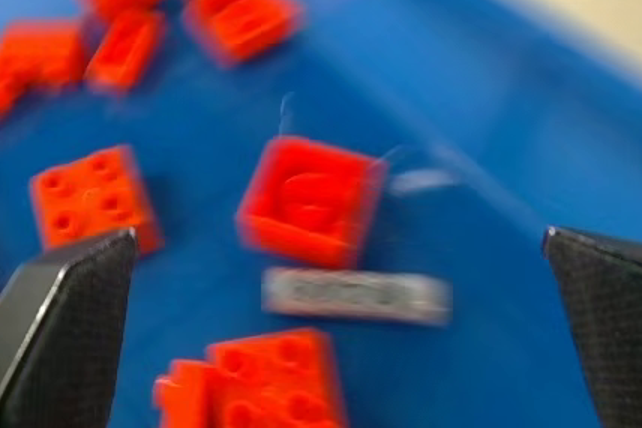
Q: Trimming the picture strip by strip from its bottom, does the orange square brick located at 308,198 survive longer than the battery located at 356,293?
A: Yes.
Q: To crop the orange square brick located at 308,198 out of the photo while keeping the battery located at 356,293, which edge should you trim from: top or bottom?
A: Top.
